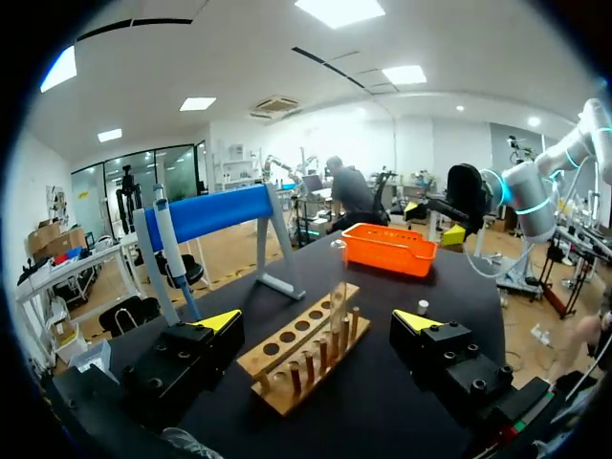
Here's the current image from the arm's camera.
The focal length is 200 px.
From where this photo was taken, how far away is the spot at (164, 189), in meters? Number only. 4.29
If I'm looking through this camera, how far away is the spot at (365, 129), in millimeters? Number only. 4954
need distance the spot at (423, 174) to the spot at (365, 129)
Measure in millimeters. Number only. 2403
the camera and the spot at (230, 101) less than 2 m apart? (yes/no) No.
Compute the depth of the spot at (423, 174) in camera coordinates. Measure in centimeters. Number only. 351
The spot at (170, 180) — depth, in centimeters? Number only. 437
